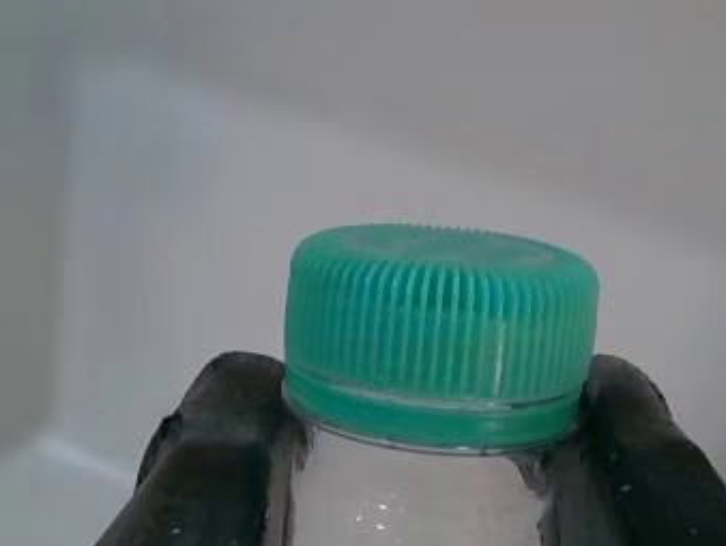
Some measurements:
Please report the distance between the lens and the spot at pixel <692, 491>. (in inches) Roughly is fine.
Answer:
around 3 inches
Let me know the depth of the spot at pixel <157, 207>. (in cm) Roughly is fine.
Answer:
around 19 centimeters
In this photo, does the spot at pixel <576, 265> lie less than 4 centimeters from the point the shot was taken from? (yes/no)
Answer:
no
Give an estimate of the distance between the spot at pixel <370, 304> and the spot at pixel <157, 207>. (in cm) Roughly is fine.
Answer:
around 12 centimeters
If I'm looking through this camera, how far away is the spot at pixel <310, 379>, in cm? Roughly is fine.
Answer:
around 8 centimeters
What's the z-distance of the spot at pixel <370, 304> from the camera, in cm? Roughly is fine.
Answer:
around 8 centimeters
